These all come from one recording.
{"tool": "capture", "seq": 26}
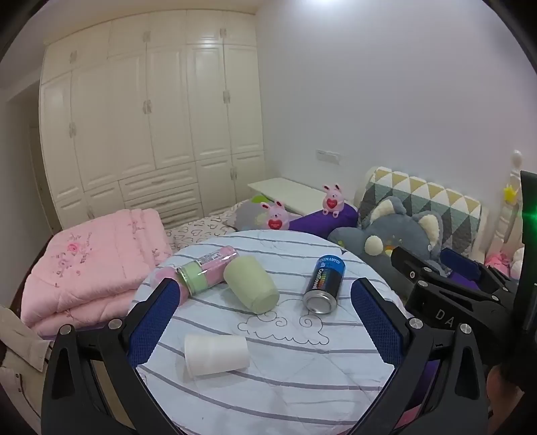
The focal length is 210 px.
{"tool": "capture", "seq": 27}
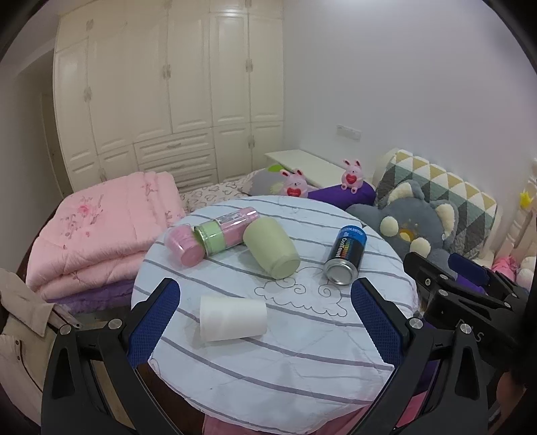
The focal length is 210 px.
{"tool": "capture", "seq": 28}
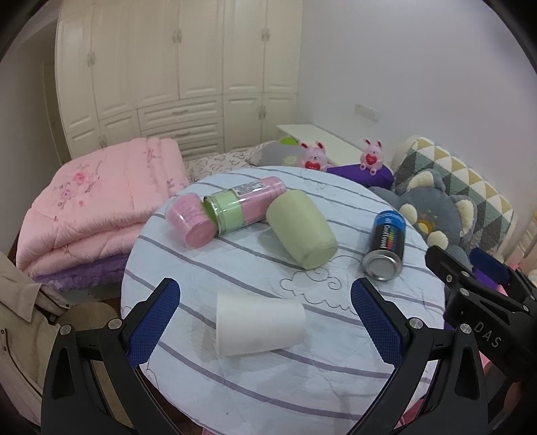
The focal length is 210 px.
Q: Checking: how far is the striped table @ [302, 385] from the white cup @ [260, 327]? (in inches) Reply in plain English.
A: roughly 3.5 inches
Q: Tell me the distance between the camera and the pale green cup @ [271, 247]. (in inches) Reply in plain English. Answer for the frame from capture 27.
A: Approximately 13.8 inches.
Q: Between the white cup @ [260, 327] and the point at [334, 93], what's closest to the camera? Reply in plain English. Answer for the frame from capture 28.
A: I'd say the white cup @ [260, 327].
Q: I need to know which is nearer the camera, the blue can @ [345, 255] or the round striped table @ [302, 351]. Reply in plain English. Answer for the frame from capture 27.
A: The round striped table.
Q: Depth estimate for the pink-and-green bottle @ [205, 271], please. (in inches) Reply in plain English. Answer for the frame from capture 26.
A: 15.6 inches or so.
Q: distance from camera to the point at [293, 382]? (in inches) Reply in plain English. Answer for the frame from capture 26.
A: It's about 9.0 inches away.
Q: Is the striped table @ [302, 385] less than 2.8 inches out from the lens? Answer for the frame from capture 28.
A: no
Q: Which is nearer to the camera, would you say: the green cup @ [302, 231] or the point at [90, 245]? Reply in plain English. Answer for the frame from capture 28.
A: Closer: the green cup @ [302, 231]
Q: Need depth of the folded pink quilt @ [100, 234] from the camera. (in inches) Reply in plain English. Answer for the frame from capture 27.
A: Somewhere near 28.2 inches.
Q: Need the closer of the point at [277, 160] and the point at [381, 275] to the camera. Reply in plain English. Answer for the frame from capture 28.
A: The point at [381, 275], I think.
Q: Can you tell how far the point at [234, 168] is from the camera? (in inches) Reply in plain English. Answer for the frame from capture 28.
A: It's 55.2 inches away.
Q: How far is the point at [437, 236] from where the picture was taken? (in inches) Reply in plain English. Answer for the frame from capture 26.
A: It's 24.7 inches away.
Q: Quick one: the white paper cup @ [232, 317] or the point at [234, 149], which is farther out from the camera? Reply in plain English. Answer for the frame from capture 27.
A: The point at [234, 149] sits farther back.
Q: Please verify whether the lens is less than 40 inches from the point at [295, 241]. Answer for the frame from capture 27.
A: yes
